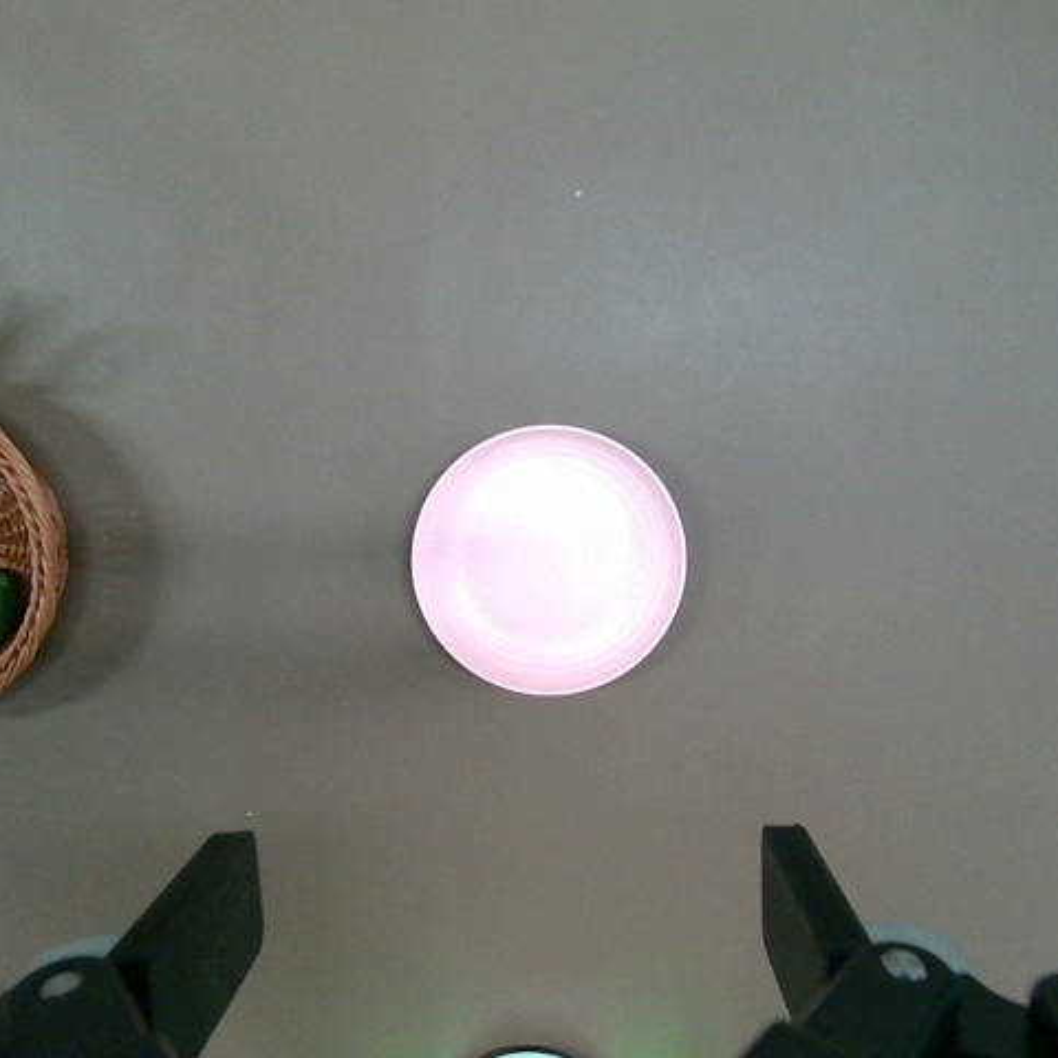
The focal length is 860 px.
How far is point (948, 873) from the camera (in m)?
0.68
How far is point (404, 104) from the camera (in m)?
0.58
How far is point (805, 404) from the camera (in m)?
0.62
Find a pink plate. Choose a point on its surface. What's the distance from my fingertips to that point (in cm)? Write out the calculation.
Where the fingertips would meet: at (511, 843), depth ≈ 16.4 cm
Pink plate: at (549, 534), depth ≈ 62.4 cm
Forward = object depth - fingertip depth = 62.4 - 16.4 = 46.0 cm
Right of the fingertips ≈ -0.2 cm
Down from the fingertips ≈ -5.8 cm
Distance = sqrt(forward^2 + right^2 + down^2) = sqrt(46.0^2 + (-0.2)^2 + (-5.8)^2) = 46.4 cm
